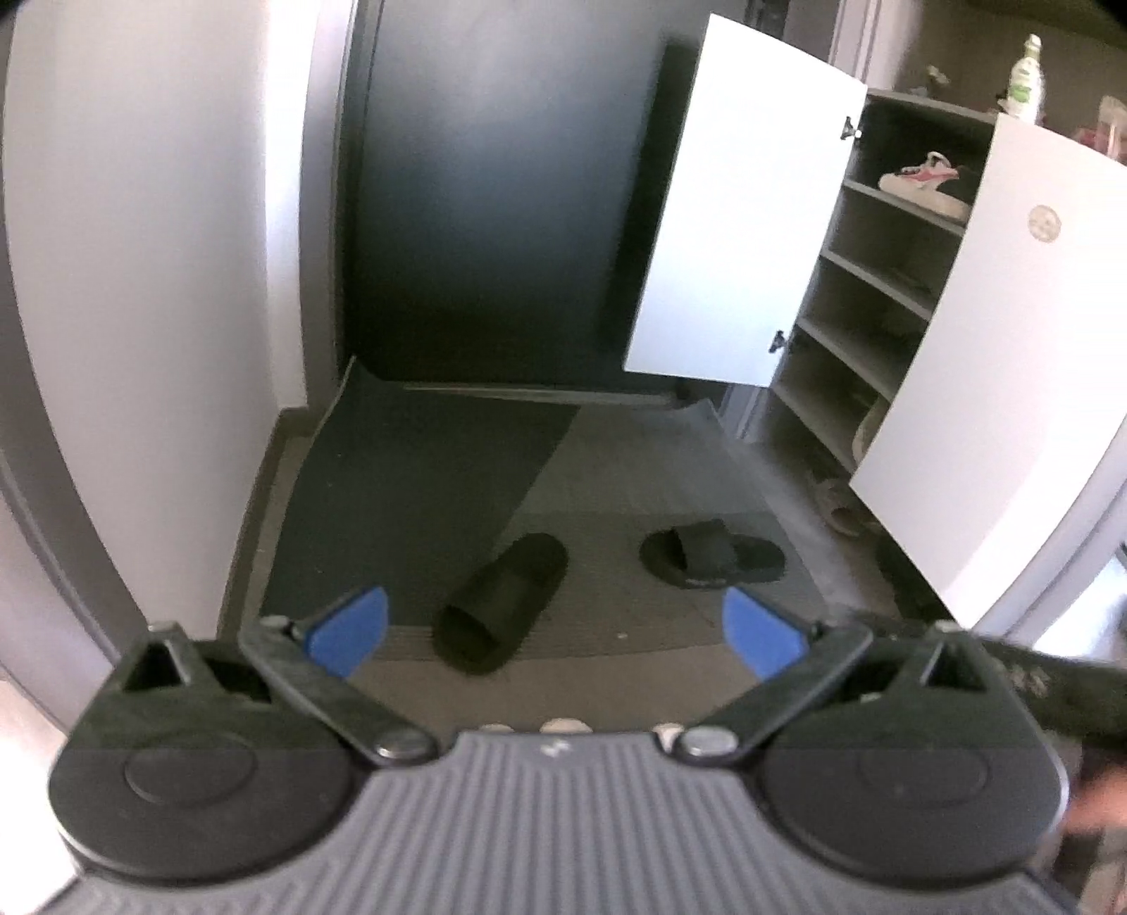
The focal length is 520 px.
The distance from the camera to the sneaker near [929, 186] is 66.0 centimeters.
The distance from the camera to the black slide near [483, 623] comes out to 71.4 centimeters.
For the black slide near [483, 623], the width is 11.7 centimeters.
